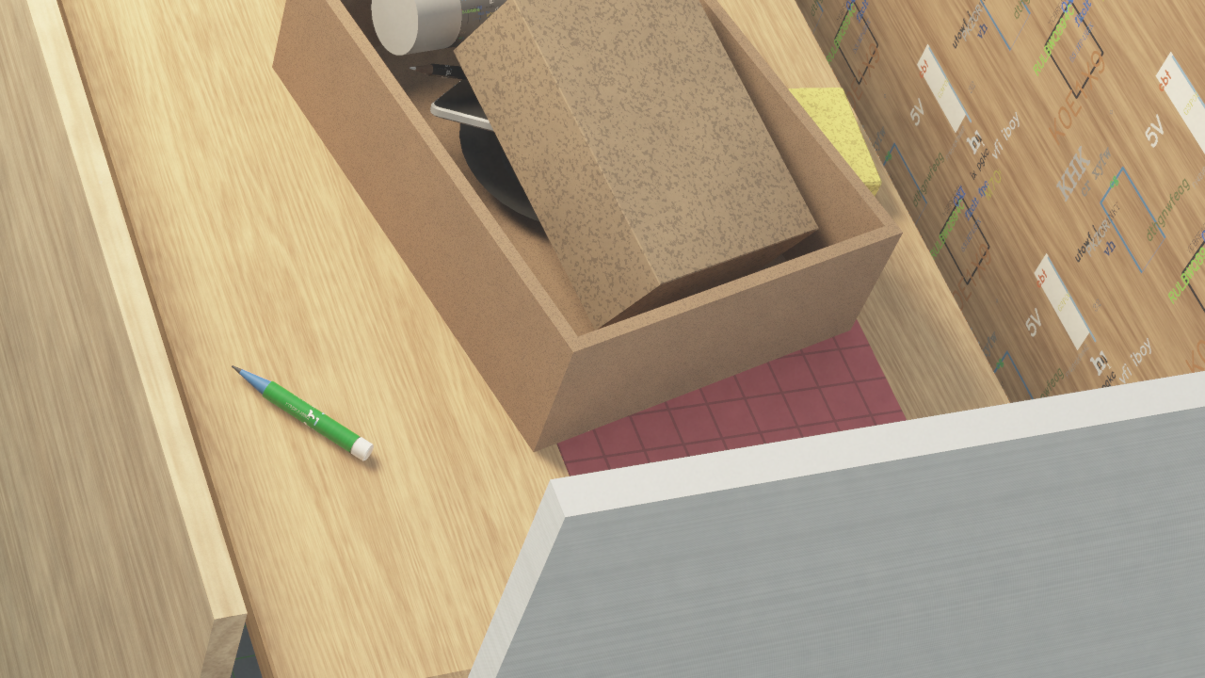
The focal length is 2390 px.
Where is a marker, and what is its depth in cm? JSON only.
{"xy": [309, 415], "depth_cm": 167.8}
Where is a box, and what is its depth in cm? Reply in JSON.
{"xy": [634, 148], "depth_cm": 173.9}
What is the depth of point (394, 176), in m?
1.771
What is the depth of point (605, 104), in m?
1.741
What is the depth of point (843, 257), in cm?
175.8
